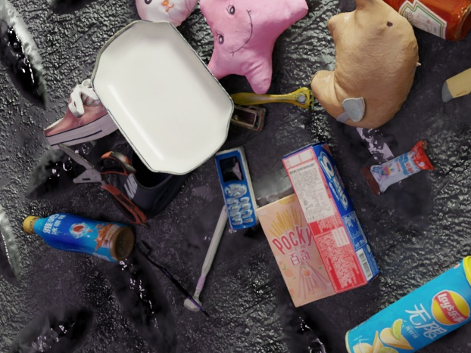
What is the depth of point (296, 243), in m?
1.019
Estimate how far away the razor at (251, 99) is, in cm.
102.8
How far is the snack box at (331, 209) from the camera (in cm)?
99.1
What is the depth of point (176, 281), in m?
1.128
